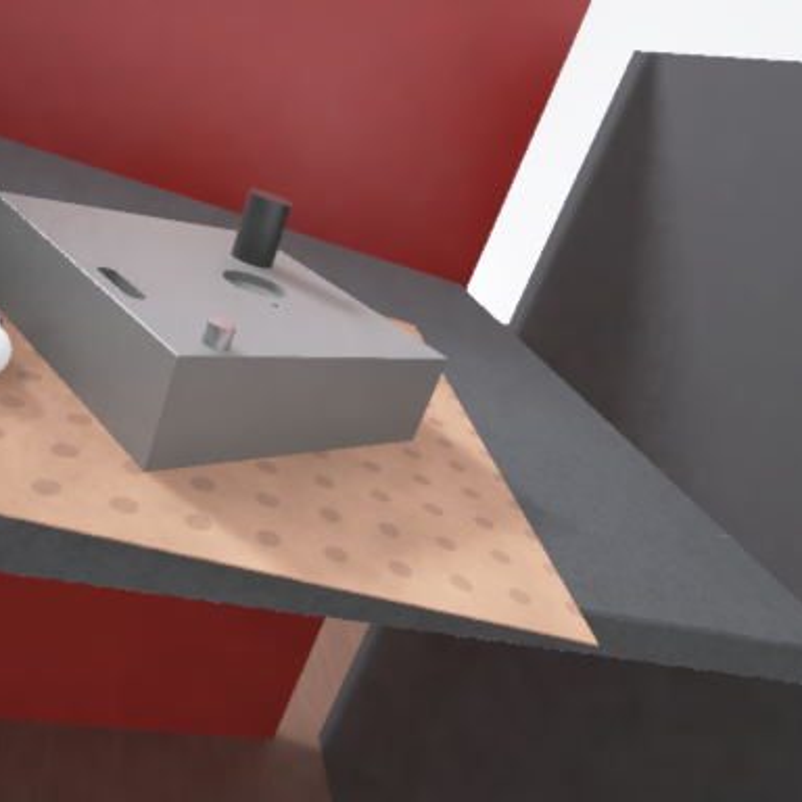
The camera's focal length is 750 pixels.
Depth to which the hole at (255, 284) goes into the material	0.6 centimetres
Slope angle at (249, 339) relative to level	0 degrees
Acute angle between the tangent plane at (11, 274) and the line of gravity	0 degrees
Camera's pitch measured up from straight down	70 degrees
